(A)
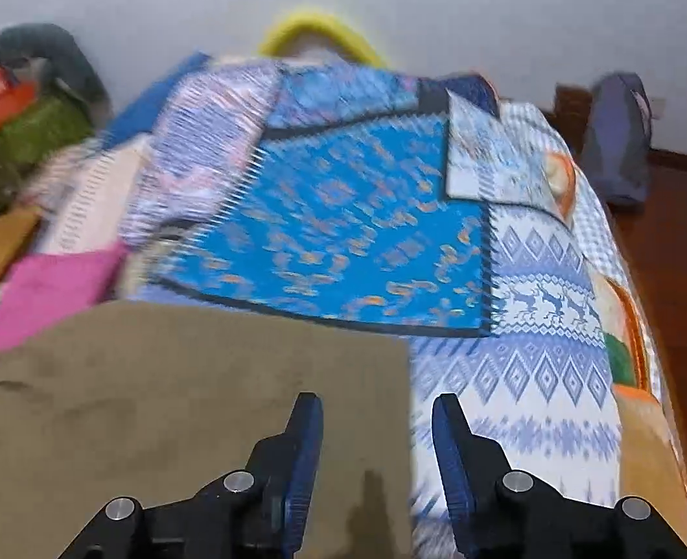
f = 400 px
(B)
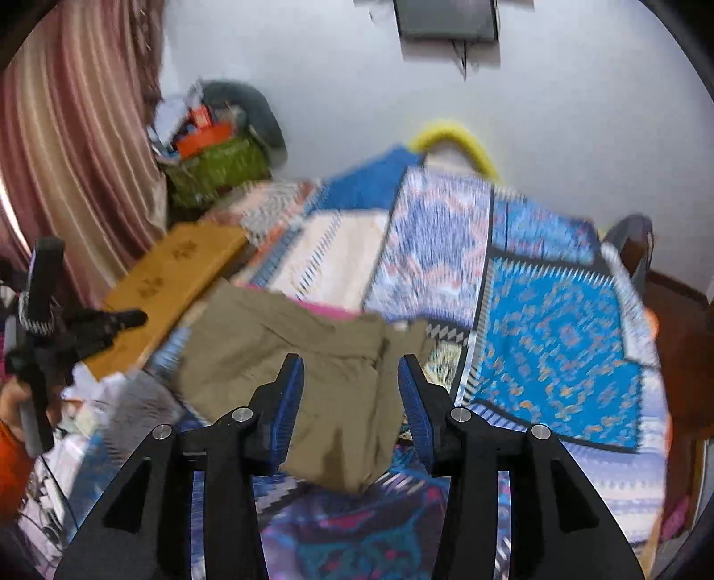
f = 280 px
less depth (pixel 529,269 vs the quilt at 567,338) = the quilt at 567,338
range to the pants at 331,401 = 0.24 metres
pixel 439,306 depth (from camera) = 0.35 metres
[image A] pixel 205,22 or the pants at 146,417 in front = the pants at 146,417
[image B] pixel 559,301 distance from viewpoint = 0.30 metres
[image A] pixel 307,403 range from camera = 0.11 metres
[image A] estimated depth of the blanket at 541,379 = 0.21 metres
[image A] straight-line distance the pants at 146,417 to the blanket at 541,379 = 0.23 metres
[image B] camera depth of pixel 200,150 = 1.08 metres
